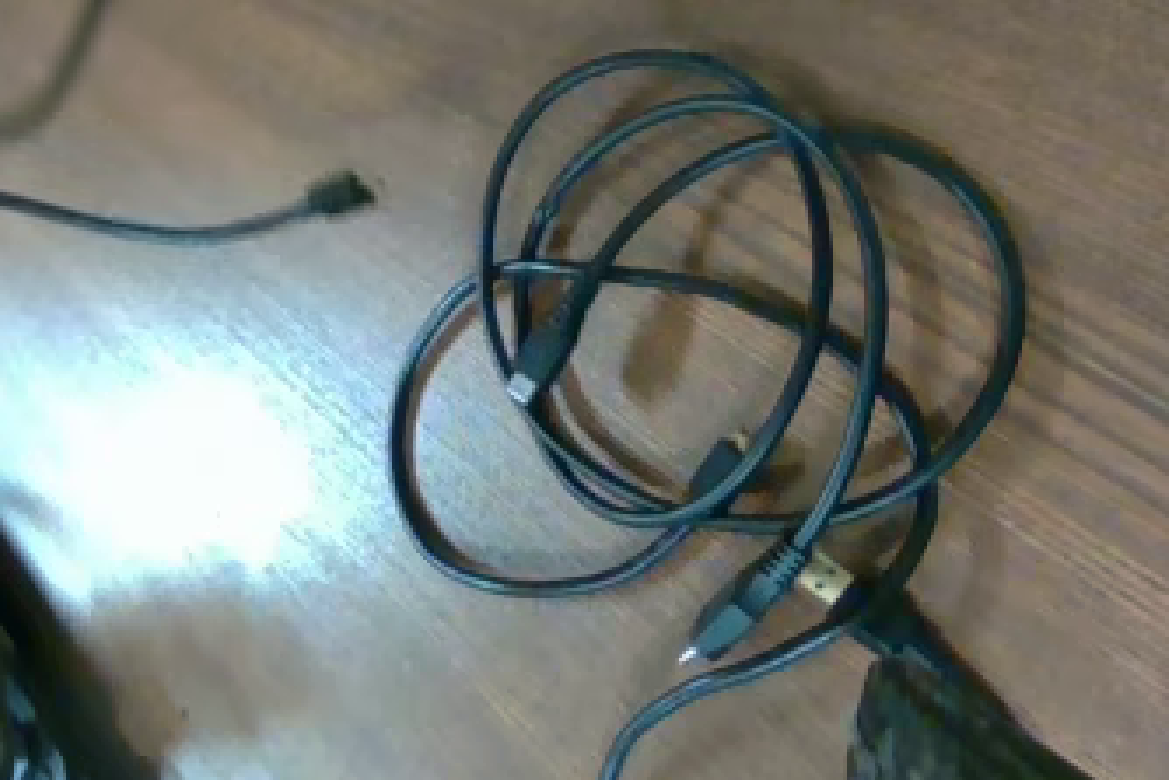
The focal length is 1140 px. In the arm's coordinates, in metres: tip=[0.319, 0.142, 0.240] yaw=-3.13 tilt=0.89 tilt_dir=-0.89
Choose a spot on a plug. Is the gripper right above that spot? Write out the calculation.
Plug: pixel (754, 589)
Spot straight below the gripper: (1036, 613)
Gap right in the picture ≈ -0.067 m
Gap up in the picture ≈ 0.005 m
Picture right, in the arm's axes = (cos(yaw), sin(yaw)) = (cos(-3.13), sin(-3.13)) = (-1.000, -0.012)
Picture up, in the arm's axes = (-sin(yaw), cos(yaw)) = (0.012, -1.000)
Move = gap right × picture right + gap up × picture up = -0.067 × (-1.000, -0.012) + 0.005 × (0.012, -1.000) = (0.067, -0.004) m
Goal = tip + move = (0.319, 0.142) + (0.067, -0.004) = (0.386, 0.138) m
Length of the move = √(0.067² + (-0.004)²) = 0.067 m
Lined up (within 0.02 m)? 0.067 ≥ 0.02, so no
